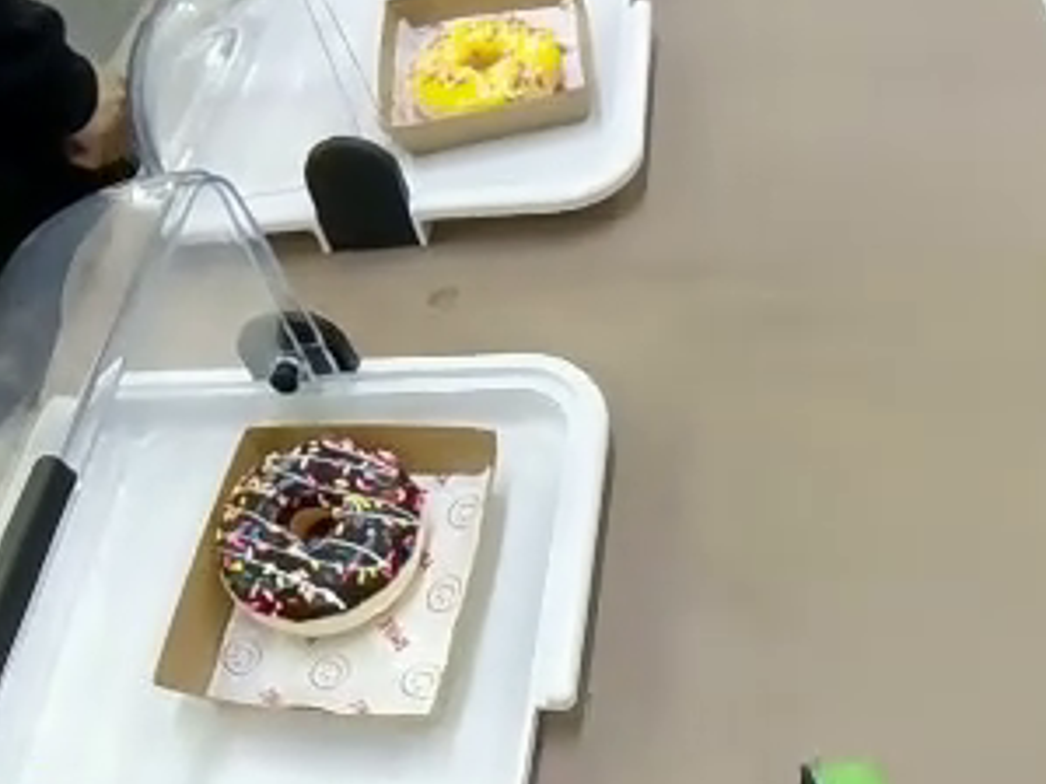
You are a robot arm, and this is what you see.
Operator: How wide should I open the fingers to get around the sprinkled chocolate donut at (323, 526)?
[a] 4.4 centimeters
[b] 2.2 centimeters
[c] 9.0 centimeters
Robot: c
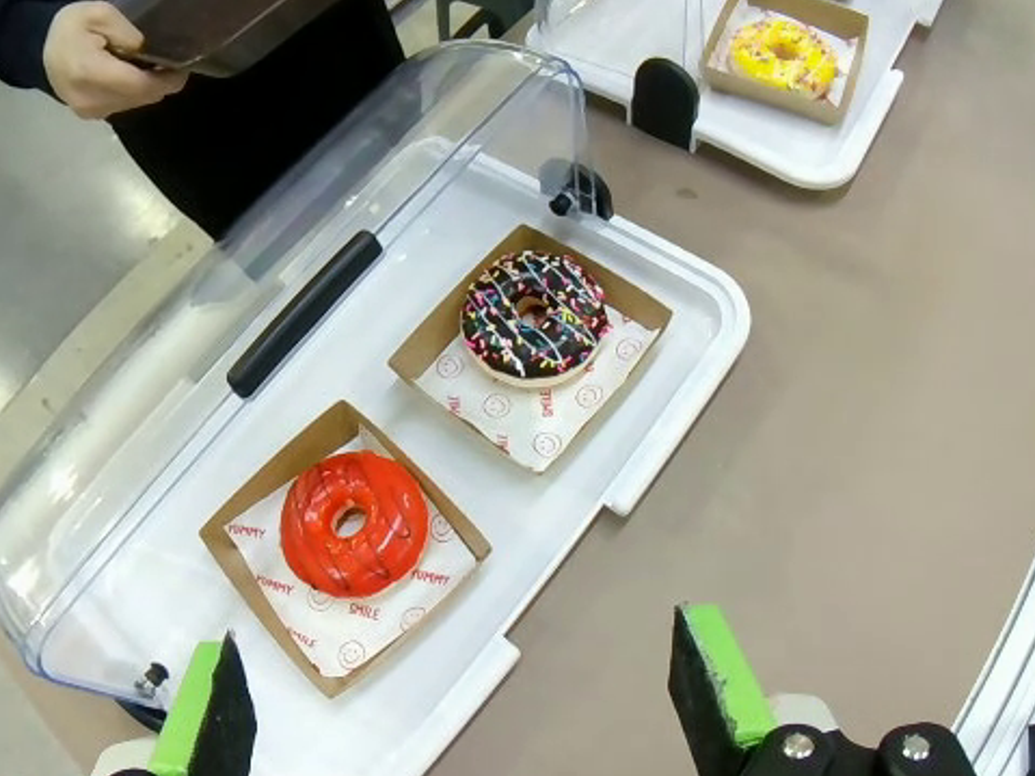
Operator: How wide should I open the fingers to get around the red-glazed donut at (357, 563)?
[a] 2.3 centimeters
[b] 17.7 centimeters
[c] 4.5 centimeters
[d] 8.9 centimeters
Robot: d
